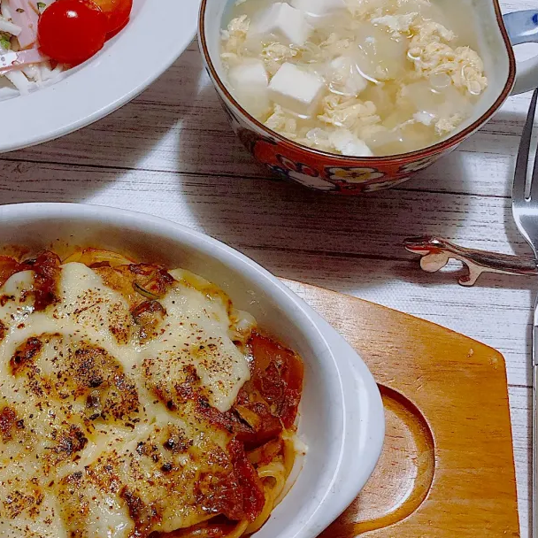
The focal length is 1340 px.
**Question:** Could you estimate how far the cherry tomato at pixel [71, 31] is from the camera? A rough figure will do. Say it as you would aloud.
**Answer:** fifty-five centimetres

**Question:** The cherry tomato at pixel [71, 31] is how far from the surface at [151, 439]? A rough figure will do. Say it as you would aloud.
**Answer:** eighteen centimetres

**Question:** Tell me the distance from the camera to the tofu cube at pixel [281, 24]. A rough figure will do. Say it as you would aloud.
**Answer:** fifty-two centimetres

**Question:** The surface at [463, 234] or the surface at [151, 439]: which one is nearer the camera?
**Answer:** the surface at [151, 439]

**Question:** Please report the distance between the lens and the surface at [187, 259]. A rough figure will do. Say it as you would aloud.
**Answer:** forty-seven centimetres

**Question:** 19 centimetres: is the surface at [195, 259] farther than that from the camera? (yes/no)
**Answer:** yes

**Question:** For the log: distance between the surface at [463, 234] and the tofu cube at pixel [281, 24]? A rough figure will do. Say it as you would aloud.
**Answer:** eleven centimetres

